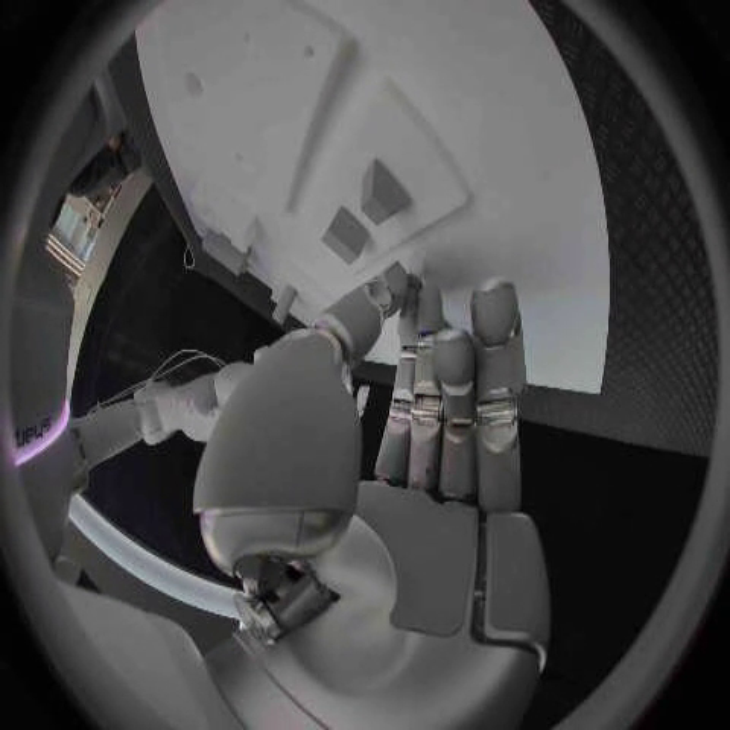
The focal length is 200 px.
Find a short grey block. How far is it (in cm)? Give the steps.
Location: (345, 234)
Opposite edges: (331, 221), (361, 251)
Span in the image = √((361 - 331)² + (251 - 221)²) = 42 px
Real span ≈ 2.1 cm
Distance from the camera = focal length · real span / span in the image = 200 · 2.1 / 42 = 10.0 cm
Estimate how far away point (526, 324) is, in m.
0.110
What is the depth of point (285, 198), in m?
0.110
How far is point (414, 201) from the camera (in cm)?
7.8
